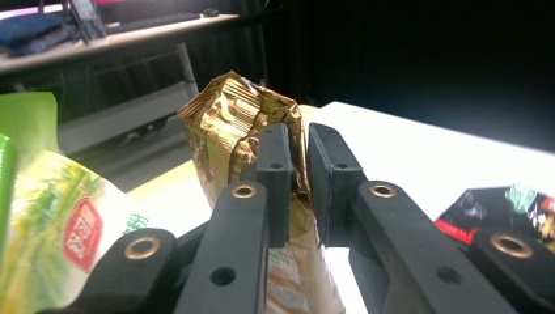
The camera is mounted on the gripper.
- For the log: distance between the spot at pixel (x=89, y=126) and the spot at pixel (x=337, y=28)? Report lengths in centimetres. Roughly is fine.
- The distance from the spot at pixel (x=89, y=126) to the spot at pixel (x=337, y=28) is 129 cm.
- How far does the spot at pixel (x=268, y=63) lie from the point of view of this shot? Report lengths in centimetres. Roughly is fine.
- In this image, the depth of the spot at pixel (x=268, y=63) is roughly 135 cm.
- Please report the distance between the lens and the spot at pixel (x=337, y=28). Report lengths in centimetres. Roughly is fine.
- The z-distance from the camera to the spot at pixel (x=337, y=28) is 117 cm.
